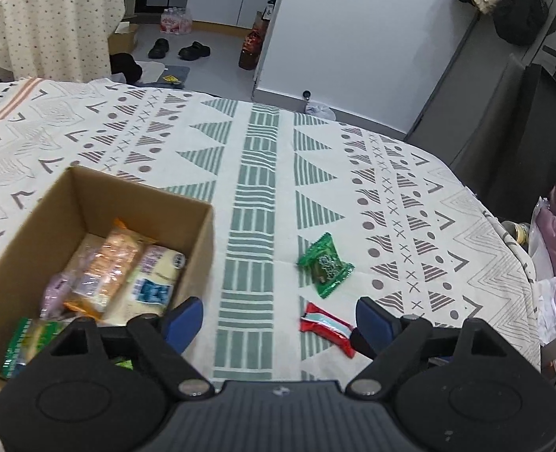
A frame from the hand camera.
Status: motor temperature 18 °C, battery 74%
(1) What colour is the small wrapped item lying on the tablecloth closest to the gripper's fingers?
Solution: Red
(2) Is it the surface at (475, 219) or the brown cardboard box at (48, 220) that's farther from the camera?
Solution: surface at (475, 219)
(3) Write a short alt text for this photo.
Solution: A black gripper reaches over a patterned tablecloth with two small wrapped snacks and a cardboard box of packets.
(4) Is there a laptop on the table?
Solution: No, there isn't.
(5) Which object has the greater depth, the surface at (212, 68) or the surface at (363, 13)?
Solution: surface at (212, 68)
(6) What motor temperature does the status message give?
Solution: 18 °C
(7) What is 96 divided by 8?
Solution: 12
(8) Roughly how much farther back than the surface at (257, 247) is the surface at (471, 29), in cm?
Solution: 64.8
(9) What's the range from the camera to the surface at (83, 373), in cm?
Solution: 5.4
